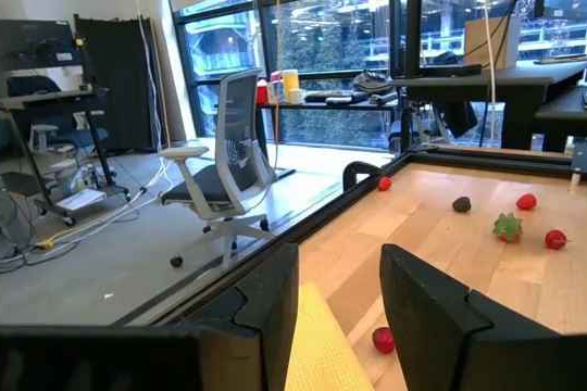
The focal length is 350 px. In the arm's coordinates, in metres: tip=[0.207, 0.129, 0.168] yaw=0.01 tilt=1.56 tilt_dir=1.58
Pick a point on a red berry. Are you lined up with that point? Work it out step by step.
Red berry: at (382, 341)
Going straight down, the gripper lands: below the image
Gap right in the image ≈ 0.041 m
Gap up in the image ≈ 0.151 m
Image right, in the arm's axes = (cos(yaw), sin(yaw)) = (cos(0.01), sin(0.01)) = (1.000, 0.010)
Image up, in the arm's axes = (-sin(yaw), cos(yaw)) = (-0.010, 1.000)
Move = gap right × image right + gap up × image up = 0.041 × (1.000, 0.010) + 0.151 × (-0.010, 1.000) = (0.039, 0.151) m
Target = tip + move = (0.207, 0.129) + (0.039, 0.151) = (0.246, 0.280) m
Length of the move = √(0.039² + 0.151²) = 0.156 m
Lined up (within 0.02 m)? 0.156 ≥ 0.02, so no
